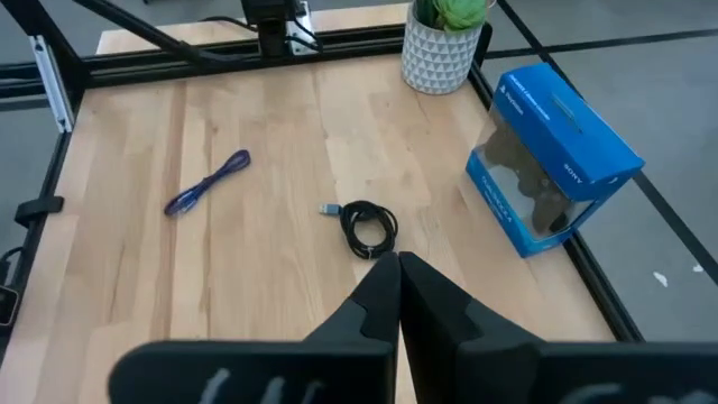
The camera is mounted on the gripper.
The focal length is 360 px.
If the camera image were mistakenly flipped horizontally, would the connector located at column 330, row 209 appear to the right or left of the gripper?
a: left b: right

b

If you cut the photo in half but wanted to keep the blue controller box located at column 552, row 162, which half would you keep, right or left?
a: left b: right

b

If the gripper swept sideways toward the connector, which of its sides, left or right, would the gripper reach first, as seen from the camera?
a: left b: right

b

